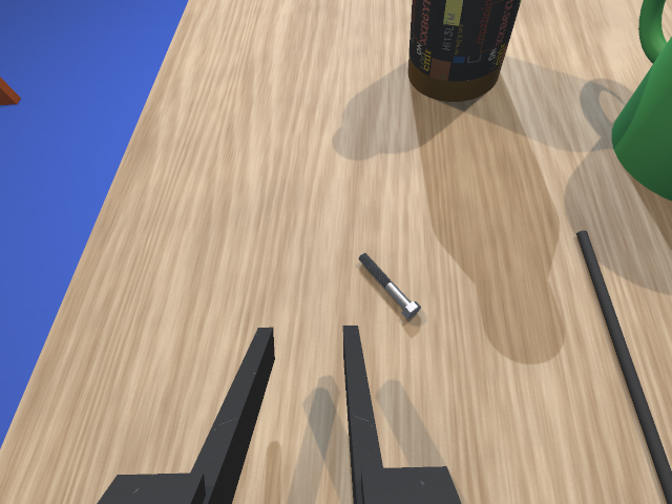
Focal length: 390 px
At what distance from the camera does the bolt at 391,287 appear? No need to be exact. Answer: 183 millimetres
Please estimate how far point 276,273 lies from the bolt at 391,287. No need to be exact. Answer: 59 millimetres
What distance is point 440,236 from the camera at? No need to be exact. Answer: 200 millimetres
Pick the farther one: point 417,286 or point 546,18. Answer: point 546,18
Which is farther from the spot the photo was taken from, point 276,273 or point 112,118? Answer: point 112,118
